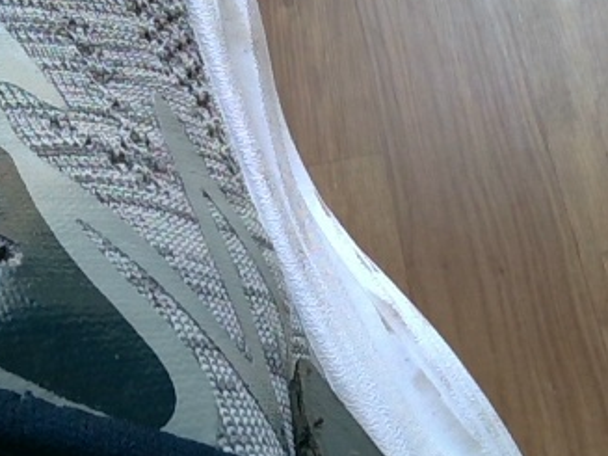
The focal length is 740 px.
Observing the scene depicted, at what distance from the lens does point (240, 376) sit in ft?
0.237

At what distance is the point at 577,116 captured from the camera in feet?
1.726

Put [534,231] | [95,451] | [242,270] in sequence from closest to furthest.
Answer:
[95,451], [242,270], [534,231]

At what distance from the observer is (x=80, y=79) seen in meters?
0.090

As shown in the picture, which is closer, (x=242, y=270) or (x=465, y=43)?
(x=242, y=270)

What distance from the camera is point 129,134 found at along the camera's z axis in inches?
3.44

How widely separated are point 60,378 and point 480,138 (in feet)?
1.633

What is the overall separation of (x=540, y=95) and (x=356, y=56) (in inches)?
5.28

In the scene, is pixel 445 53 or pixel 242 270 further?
pixel 445 53

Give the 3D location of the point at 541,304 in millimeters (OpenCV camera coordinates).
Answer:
(150, 48, 491)

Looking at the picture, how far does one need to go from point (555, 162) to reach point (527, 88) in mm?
59

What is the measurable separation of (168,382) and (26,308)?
1.4 centimetres

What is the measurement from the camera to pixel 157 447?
60 millimetres

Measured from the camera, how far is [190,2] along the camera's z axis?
0.448 feet

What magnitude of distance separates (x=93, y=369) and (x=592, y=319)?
466 mm

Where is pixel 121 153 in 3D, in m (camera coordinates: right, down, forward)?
(-0.021, -0.009, 0.083)

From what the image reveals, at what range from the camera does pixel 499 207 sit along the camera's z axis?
51.5 centimetres

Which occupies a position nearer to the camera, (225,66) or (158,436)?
(158,436)

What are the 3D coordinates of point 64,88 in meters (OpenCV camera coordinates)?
(-0.029, -0.017, 0.086)

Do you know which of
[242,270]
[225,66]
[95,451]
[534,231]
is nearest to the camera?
[95,451]

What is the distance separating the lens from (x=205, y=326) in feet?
0.237

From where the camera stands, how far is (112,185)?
78 mm
